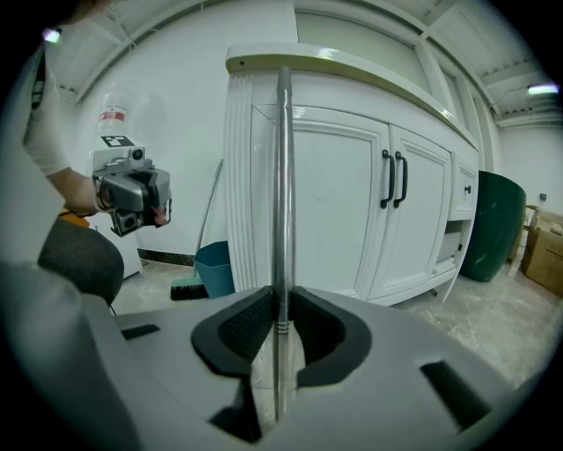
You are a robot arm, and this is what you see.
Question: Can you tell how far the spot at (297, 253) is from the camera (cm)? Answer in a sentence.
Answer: From where the picture was taken, the spot at (297, 253) is about 27.0cm away.

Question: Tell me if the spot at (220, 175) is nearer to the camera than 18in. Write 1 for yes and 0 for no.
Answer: 0

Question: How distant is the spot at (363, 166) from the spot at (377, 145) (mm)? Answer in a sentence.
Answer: The 3D distance between the spot at (377, 145) and the spot at (363, 166) comes to 61mm.

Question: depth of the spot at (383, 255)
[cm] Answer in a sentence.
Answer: The z-distance from the camera to the spot at (383, 255) is 27.9cm.

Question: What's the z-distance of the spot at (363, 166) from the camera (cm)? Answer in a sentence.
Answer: Relative to the camera, the spot at (363, 166) sits at a depth of 23.6cm.

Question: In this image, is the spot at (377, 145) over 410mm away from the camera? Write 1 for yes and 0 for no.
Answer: 0

